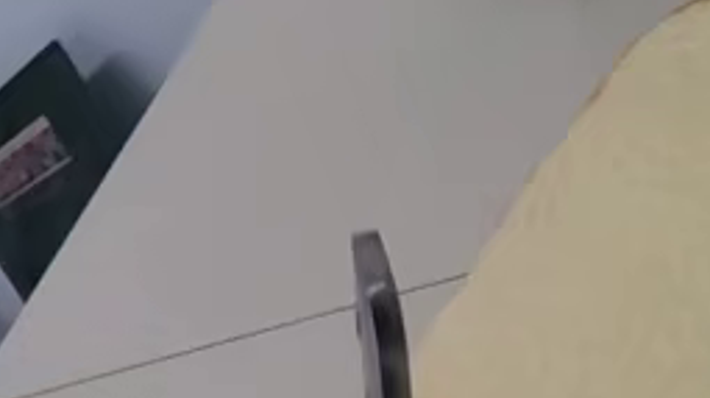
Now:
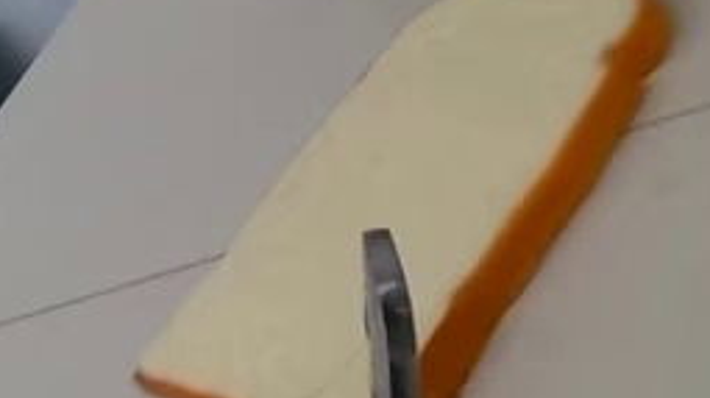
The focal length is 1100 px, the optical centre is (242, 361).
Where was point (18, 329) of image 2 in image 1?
[207, 359]
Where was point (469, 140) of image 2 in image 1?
out of view
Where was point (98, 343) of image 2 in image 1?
[311, 373]
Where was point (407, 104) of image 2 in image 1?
[663, 121]
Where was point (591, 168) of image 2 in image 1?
out of view
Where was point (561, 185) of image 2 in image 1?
out of view
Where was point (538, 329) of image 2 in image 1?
out of view
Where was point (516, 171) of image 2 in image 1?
out of view
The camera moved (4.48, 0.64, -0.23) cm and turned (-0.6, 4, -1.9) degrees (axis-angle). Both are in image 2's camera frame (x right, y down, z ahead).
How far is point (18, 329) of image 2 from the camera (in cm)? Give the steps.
Same point in image 1: (207, 359)
Lens distortion: small
Without the rotation = (207, 359) rotated by (0.6, -4, 1.9) degrees = (130, 345)
Parallax in x = 130 - 18 = 112 px
Pixels from centre = 130 - 242 = -112 px
Depth = (focal length * move right - pixels from centre * move ahead) / parallax = (1100 * 4.48 - (-112) * (-0.23)) / 112 = (4928 - 25.76) / 112 = 4902.24 / 112 = 43.8 cm
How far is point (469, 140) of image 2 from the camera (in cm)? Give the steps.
Same point in image 1: out of view, so can't triangulate
Depth ~ 24.3 cm
